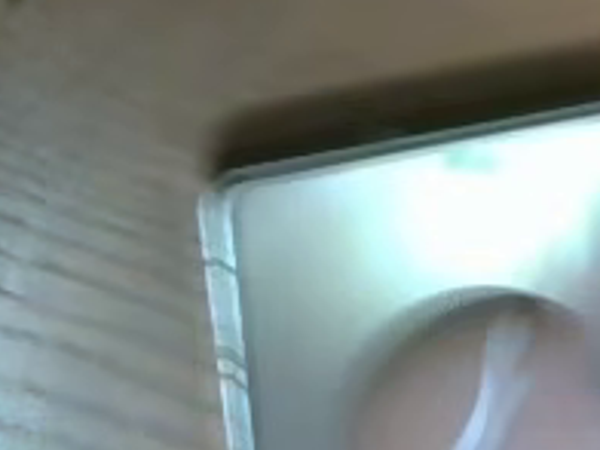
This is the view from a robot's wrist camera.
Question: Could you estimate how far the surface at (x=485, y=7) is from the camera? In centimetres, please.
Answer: About 14.7 centimetres.

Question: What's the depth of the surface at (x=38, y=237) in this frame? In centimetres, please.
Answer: Roughly 14.2 centimetres from the viewpoint.

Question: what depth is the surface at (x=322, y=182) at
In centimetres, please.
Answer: I'd estimate 15.2 centimetres.

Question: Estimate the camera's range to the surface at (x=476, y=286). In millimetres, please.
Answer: Roughly 171 millimetres from the viewpoint.

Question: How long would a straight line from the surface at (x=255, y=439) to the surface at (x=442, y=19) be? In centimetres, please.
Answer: 7.7 centimetres or so.

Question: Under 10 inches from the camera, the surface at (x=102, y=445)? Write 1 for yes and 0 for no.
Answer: 1

